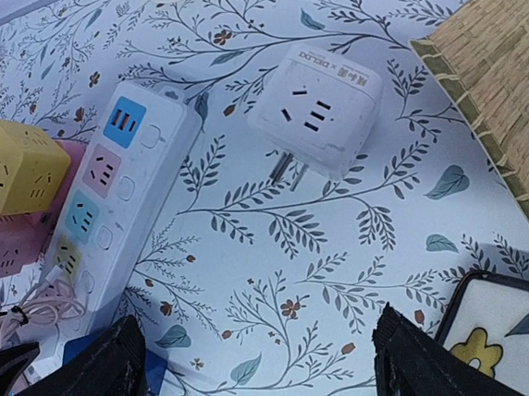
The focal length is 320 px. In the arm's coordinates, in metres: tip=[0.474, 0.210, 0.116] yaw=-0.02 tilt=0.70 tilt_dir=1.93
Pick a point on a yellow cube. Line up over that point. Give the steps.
Yellow cube: at (19, 169)
Where the gripper would land: (308, 284)
Offset right in the picture: about -0.187 m
Offset up in the picture: about 0.075 m
Picture right, in the arm's axes = (cos(yaw), sin(yaw)) = (cos(-0.02), sin(-0.02)) = (1.000, -0.020)
Picture up, in the arm's axes = (-sin(yaw), cos(yaw)) = (0.020, 1.000)
Move = offset right * picture right + offset up * picture up = -0.187 * (1.000, -0.020) + 0.075 * (0.020, 1.000) = (-0.185, 0.079) m
New position = tip + move = (0.474, 0.210) + (-0.185, 0.079) = (0.289, 0.289) m
Length of the move = sqrt((-0.185)^2 + 0.079^2) = 0.201 m
Lined up to begin with (within 0.02 m)? 0.201 >= 0.02, so no
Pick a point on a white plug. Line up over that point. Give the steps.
White plug: at (318, 107)
Where the gripper would land: (308, 284)
Offset right in the picture: about 0.018 m
Offset up in the picture: about 0.093 m
Picture right, in the arm's axes = (cos(yaw), sin(yaw)) = (cos(-0.02), sin(-0.02)) = (1.000, -0.020)
Picture up, in the arm's axes = (-sin(yaw), cos(yaw)) = (0.020, 1.000)
Move = offset right * picture right + offset up * picture up = 0.018 * (1.000, -0.020) + 0.093 * (0.020, 1.000) = (0.020, 0.093) m
New position = tip + move = (0.474, 0.210) + (0.020, 0.093) = (0.494, 0.303) m
Length of the move = sqrt(0.020^2 + 0.093^2) = 0.095 m
Lined up to begin with (within 0.02 m)? 0.095 >= 0.02, so no
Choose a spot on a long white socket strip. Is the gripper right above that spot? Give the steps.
Long white socket strip: at (166, 127)
Where the gripper would land: (308, 284)
Offset right in the picture: about -0.089 m
Offset up in the picture: about 0.107 m
Picture right, in the arm's axes = (cos(yaw), sin(yaw)) = (cos(-0.02), sin(-0.02)) = (1.000, -0.020)
Picture up, in the arm's axes = (-sin(yaw), cos(yaw)) = (0.020, 1.000)
Move = offset right * picture right + offset up * picture up = -0.089 * (1.000, -0.020) + 0.107 * (0.020, 1.000) = (-0.087, 0.109) m
New position = tip + move = (0.474, 0.210) + (-0.087, 0.109) = (0.387, 0.319) m
Length of the move = sqrt((-0.087)^2 + 0.109^2) = 0.139 m
Lined up (within 0.02 m)? 0.139 >= 0.02, so no
